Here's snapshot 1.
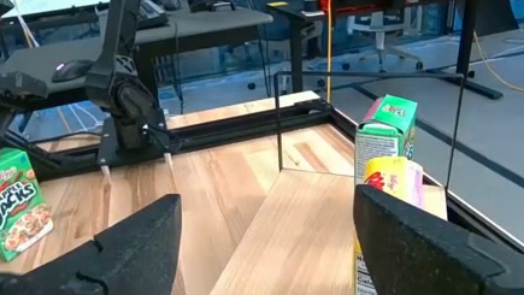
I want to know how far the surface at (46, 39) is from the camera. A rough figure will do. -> The surface at (46, 39) has a depth from the camera of 3.1m.
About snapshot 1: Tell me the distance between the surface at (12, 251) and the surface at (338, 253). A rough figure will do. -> The direct distance between the surface at (12, 251) and the surface at (338, 253) works out to 0.4m.
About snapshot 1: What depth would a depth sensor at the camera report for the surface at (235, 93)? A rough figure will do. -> The surface at (235, 93) appears at a camera distance of 3.4m.
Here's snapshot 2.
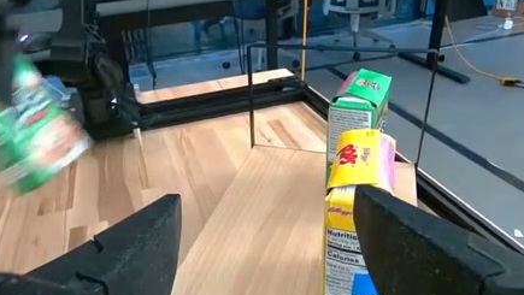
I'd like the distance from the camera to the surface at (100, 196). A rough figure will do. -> The z-distance from the camera to the surface at (100, 196) is 0.5m.
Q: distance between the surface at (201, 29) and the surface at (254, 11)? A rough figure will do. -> Measured in 3D, the distance from the surface at (201, 29) to the surface at (254, 11) is 0.8m.
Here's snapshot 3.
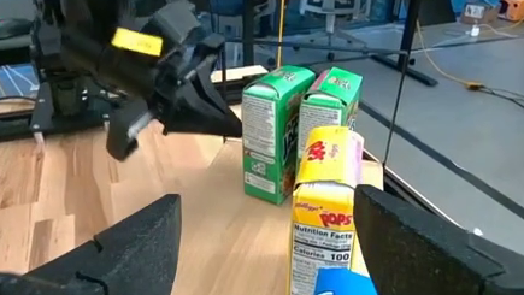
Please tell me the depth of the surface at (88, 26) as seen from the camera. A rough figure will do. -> The z-distance from the camera to the surface at (88, 26) is 0.4m.
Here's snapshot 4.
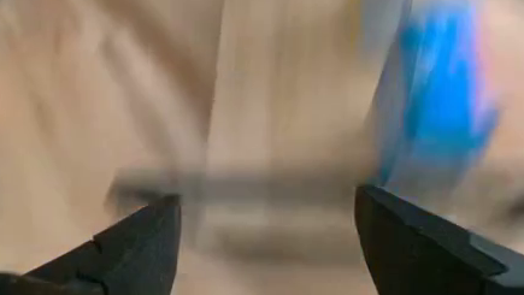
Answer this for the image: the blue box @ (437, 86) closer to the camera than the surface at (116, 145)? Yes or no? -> Yes
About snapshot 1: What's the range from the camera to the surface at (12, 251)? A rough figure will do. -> The depth of the surface at (12, 251) is 0.5m.
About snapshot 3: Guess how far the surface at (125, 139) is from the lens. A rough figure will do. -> The surface at (125, 139) appears at a camera distance of 0.3m.
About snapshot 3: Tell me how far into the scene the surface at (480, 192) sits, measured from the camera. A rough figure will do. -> Relative to the camera, the surface at (480, 192) sits at a depth of 2.0m.
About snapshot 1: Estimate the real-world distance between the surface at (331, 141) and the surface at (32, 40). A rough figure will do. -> The vector from the surface at (331, 141) to the surface at (32, 40) has a length of 2.9m.
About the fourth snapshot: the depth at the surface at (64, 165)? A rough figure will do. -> The range from the camera to the surface at (64, 165) is 0.4m.
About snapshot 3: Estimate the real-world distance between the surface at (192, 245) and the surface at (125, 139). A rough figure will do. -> The segment joining the surface at (192, 245) and the surface at (125, 139) has a length of 0.1m.
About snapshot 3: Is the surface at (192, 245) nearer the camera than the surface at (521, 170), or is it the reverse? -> Comparing how far the surface at (192, 245) and the surface at (521, 170) are from the camera, the nearer is the surface at (192, 245).
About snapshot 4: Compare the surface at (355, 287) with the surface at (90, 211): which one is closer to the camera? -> Between the surface at (90, 211) and the surface at (355, 287), the nearer to the camera turns out to be the surface at (355, 287).
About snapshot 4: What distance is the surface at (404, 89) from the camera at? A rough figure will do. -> The range from the camera to the surface at (404, 89) is 0.2m.
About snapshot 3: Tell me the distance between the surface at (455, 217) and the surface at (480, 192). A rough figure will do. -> Going straight from the surface at (455, 217) to the surface at (480, 192) covers 0.3m.
